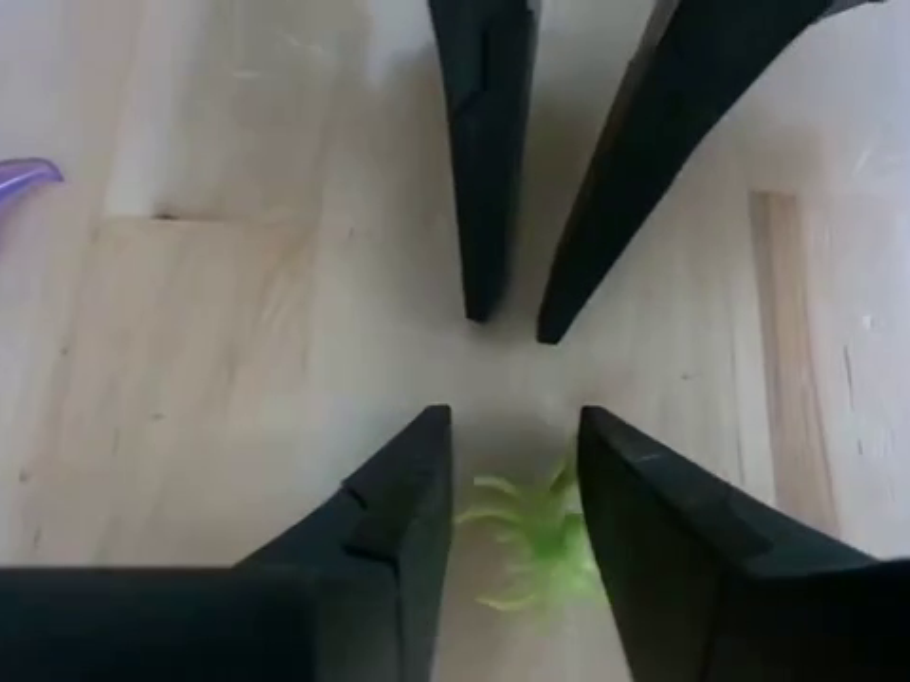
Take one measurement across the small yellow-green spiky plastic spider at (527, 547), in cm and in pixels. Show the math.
Actual size ≈ 2.1 cm
Opposite edges: (514, 486), (541, 608)
Apparent size = sqrt((541 - 514)^2 + (608 - 486)^2) = 125 px
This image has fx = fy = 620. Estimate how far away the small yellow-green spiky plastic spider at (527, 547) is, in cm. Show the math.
Depth = focal length * actual size / apparent size = 620 * 2.1 / 125 = 10.4 cm
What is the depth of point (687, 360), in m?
0.117
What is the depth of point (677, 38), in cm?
8.3
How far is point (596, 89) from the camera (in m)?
0.132
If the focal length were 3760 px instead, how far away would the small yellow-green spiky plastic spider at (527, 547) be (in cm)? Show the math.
Depth = focal length * actual size / apparent size = 3760 * 2.1 / 125 = 63.2 cm
